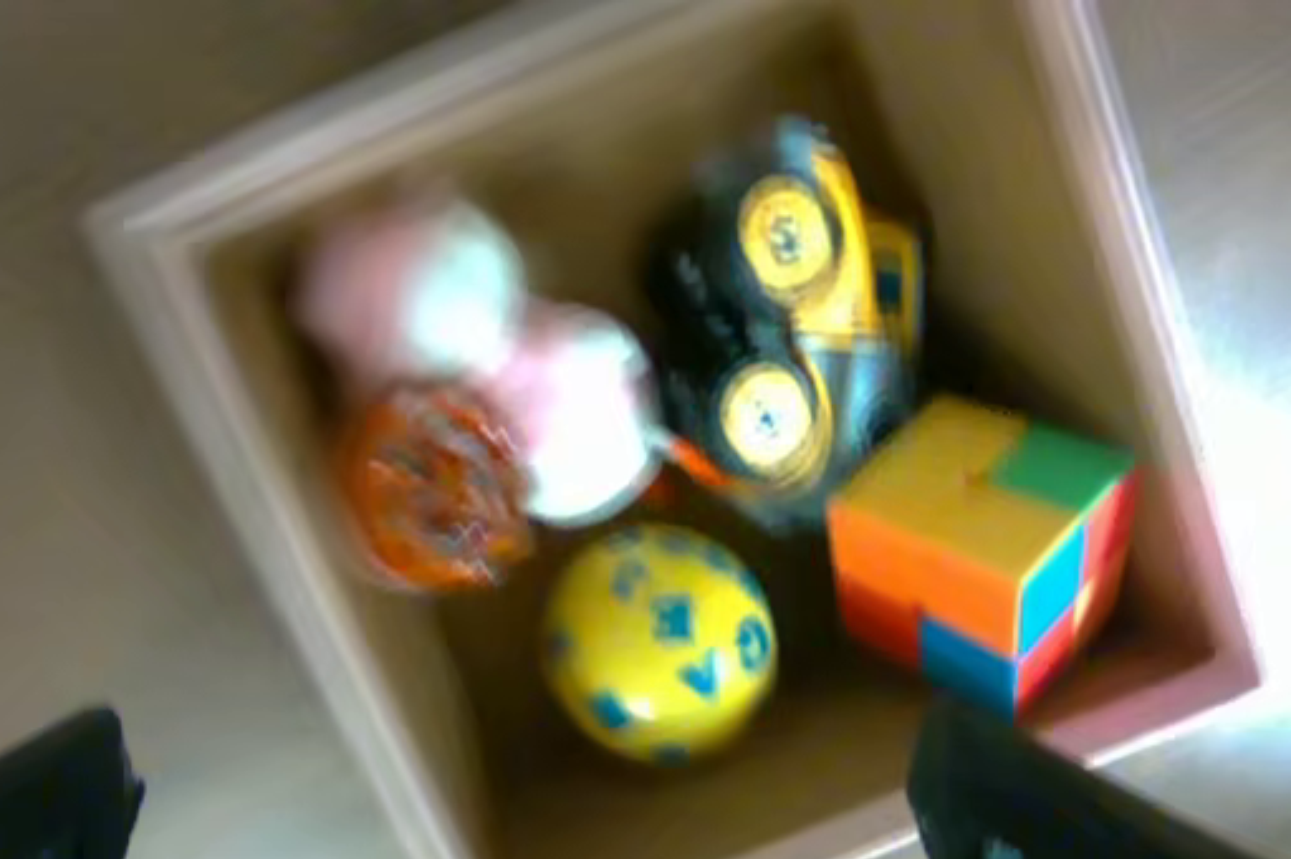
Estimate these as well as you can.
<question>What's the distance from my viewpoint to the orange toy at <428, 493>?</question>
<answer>approx. 20.6 cm</answer>
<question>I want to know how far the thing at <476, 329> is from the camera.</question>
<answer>approx. 21.1 cm</answer>
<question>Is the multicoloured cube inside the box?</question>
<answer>Yes, the multicoloured cube is inside the box.</answer>
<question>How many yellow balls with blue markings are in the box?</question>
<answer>One ball</answer>
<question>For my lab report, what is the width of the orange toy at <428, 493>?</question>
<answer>approx. 4.6 cm</answer>
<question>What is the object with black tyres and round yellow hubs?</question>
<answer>A toy vehicle</answer>
